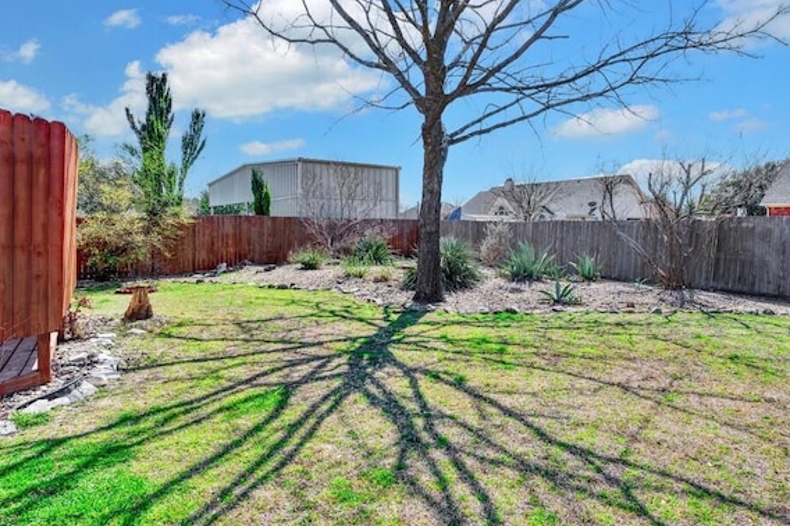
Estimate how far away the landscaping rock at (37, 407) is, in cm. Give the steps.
Edge pixels: (21, 409), (48, 405)
True size: about 18.4 cm
Size in pixels = sqrt((48 - 21)^2 + (409 - 405)^2) = 27 px
Focal length: about 520 px
Depth = focal length * true size / size in pixels = 520 * 18.4 / 27 = 354.4 cm
